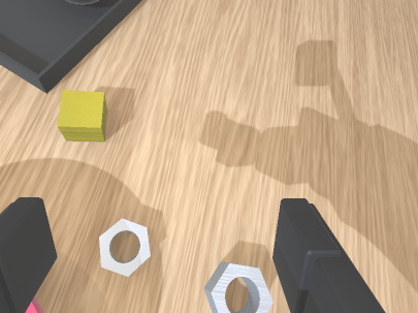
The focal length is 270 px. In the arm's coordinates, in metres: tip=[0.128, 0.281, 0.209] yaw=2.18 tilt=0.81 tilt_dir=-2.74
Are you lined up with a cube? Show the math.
Cube: at (82, 116)
Where the gripper would land, going straight down: (146, 237)
Offset right in the picture ≈ -0.053 m
Offset up in the picture ≈ 0.082 m
Picture right, in the arm's axes = (cos(yaw), sin(yaw)) = (cos(2.18), sin(2.18)) = (-0.572, 0.820)
Picture up, in the arm's axes = (-sin(yaw), cos(yaw)) = (-0.820, -0.572)
Move = offset right × picture right + offset up × picture up = -0.053 × (-0.572, 0.820) + 0.082 × (-0.820, -0.572) = (-0.037, -0.090) m
Target = tip + move = (0.128, 0.281) + (-0.037, -0.090) = (0.091, 0.191) m
Length of the move = √((-0.037)² + (-0.090)²) = 0.097 m
Lined up (within 0.02 m)? 0.097 ≥ 0.02, so no
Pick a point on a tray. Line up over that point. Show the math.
Tray: at (30, 13)
Where the gripper would land, going straight down: (146, 237)
Offset right in the picture ≈ -0.122 m
Offset up in the picture ≈ 0.196 m
Picture right, in the arm's axes = (cos(yaw), sin(yaw)) = (cos(2.18), sin(2.18)) = (-0.572, 0.820)
Picture up, in the arm's axes = (-sin(yaw), cos(yaw)) = (-0.820, -0.572)
Move = offset right × picture right + offset up × picture up = -0.122 × (-0.572, 0.820) + 0.196 × (-0.820, -0.572) = (-0.091, -0.212) m
Target = tip + move = (0.128, 0.281) + (-0.091, -0.212) = (0.037, 0.069) m
Length of the move = √((-0.091)² + (-0.212)²) = 0.231 m
Lined up before moving (within 0.02 m)? 0.231 ≥ 0.02, so no
